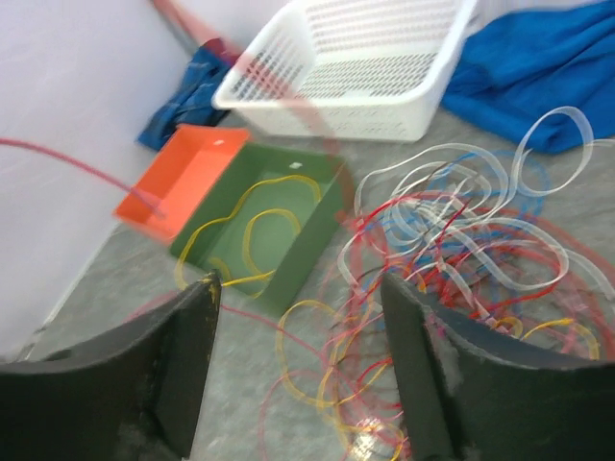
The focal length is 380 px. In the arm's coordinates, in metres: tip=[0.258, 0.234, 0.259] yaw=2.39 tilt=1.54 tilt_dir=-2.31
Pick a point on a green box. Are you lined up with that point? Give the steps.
Green box: at (318, 246)
Going straight down, the gripper lands at: (421, 414)
Offset right in the picture ≈ -0.079 m
Offset up in the picture ≈ 0.189 m
Picture right, in the arm's axes = (cos(yaw), sin(yaw)) = (cos(2.39), sin(2.39)) = (-0.731, 0.683)
Picture up, in the arm's axes = (-sin(yaw), cos(yaw)) = (-0.683, -0.731)
Move = offset right × picture right + offset up × picture up = -0.079 × (-0.731, 0.683) + 0.189 × (-0.683, -0.731) = (-0.071, -0.192) m
Goal = tip + move = (0.258, 0.234) + (-0.071, -0.192) = (0.187, 0.042) m
Length of the move = √((-0.071)² + (-0.192)²) = 0.205 m
Lined up (within 0.02 m)? 0.205 ≥ 0.02, so no
